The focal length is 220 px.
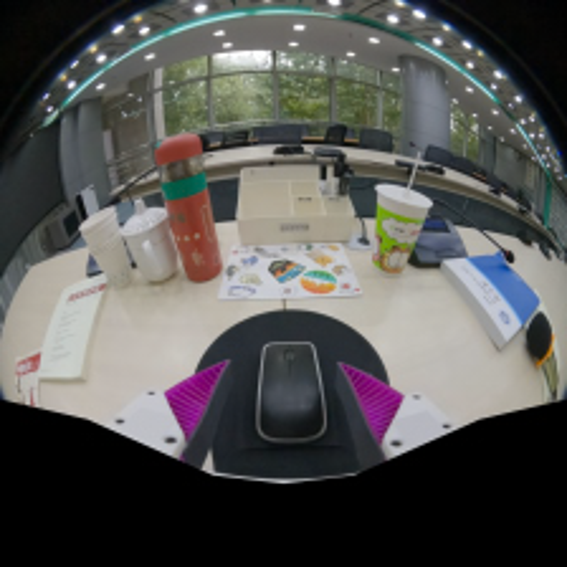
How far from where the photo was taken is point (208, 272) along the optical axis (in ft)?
1.093

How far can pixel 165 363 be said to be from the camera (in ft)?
0.747

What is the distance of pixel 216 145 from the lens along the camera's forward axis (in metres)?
2.658

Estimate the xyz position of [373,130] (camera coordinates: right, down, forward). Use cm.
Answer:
(120.8, -205.8, 227.2)

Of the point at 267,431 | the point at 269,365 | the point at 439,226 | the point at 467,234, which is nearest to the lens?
the point at 267,431

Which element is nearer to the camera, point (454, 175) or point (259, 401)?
point (259, 401)

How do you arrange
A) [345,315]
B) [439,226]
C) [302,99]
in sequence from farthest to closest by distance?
[302,99]
[439,226]
[345,315]

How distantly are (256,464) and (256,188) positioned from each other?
18.05 inches

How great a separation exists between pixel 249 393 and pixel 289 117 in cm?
515.5

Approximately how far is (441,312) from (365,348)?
0.155 metres

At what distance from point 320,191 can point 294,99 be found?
15.905 ft

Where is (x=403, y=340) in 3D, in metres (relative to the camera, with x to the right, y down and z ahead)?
(0.153, 0.073, 0.246)

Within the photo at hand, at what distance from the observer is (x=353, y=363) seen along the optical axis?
0.223m

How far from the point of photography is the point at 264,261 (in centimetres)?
37.8

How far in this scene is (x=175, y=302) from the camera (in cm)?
30.7

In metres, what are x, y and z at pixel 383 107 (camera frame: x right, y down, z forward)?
(2.383, -4.192, 3.564)

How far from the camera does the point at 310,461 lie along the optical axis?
0.464ft

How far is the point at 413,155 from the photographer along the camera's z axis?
9.628 feet

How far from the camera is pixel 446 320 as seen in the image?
26.3 centimetres

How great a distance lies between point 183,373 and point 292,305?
0.548 ft

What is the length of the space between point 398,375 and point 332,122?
5348mm

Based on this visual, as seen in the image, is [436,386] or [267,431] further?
[436,386]
